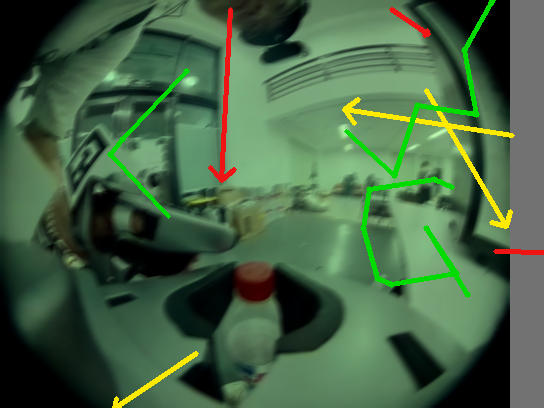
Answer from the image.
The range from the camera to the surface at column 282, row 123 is 10.7 feet.
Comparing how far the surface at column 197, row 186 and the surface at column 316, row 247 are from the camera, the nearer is the surface at column 316, row 247.
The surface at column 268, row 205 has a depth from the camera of 7.7 feet.
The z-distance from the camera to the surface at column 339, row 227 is 6.1 feet.
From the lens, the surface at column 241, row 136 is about 7.6 feet away.
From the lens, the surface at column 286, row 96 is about 7.1 feet away.
